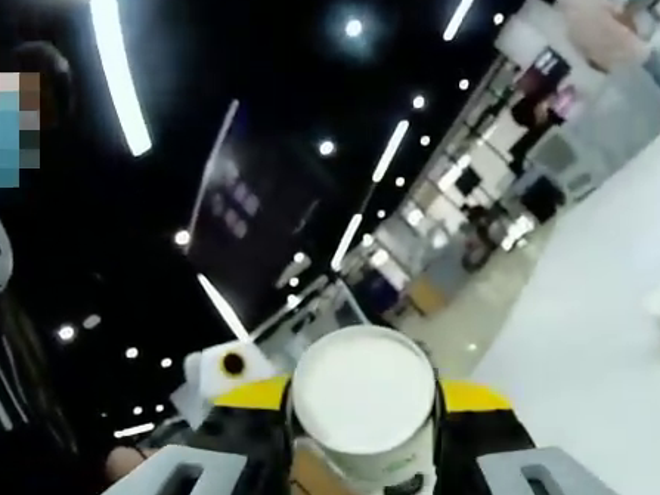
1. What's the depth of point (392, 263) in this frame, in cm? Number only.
548.7
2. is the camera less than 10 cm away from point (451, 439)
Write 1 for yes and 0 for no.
1
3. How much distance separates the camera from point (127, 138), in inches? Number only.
56.6
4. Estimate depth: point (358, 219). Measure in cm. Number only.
584.4
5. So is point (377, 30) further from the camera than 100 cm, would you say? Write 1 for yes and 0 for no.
1
